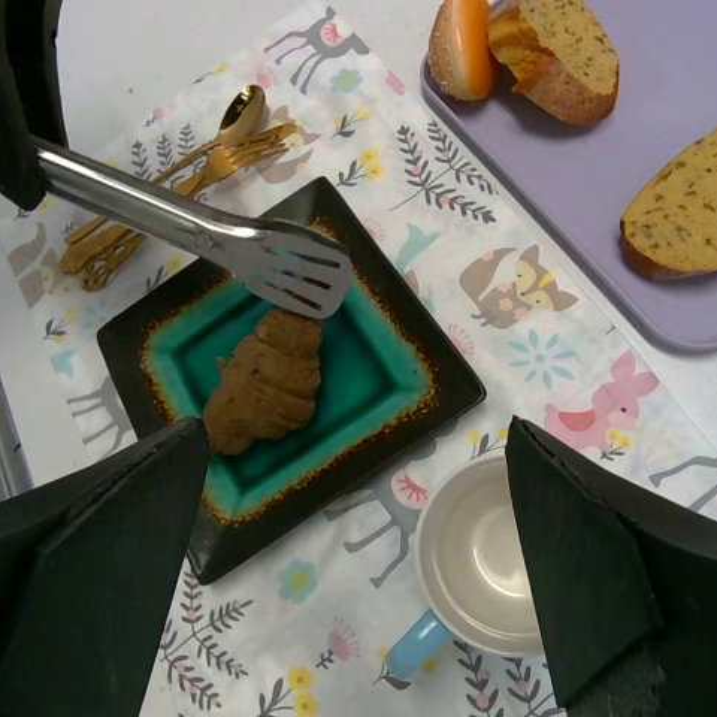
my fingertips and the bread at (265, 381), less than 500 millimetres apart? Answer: Yes.
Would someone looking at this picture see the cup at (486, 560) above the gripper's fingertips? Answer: No.
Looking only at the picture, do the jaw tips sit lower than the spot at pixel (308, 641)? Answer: No.
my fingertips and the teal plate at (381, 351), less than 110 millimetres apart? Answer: No.
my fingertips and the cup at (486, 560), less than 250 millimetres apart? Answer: Yes.
